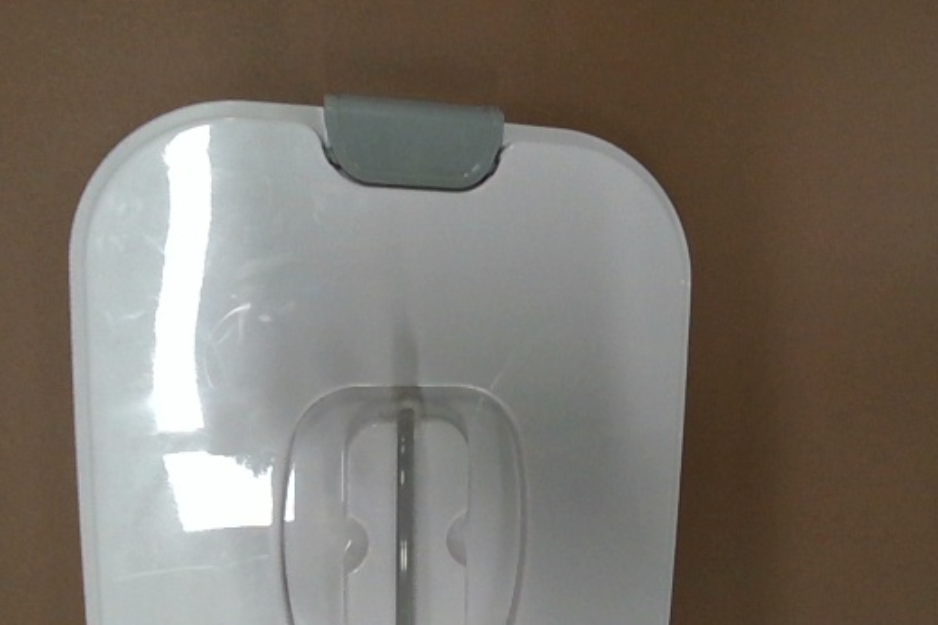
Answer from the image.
Tip to tip, the grey clip measures about 0.063 m.
The physical width of the grey clip comes out to 0.029 m.
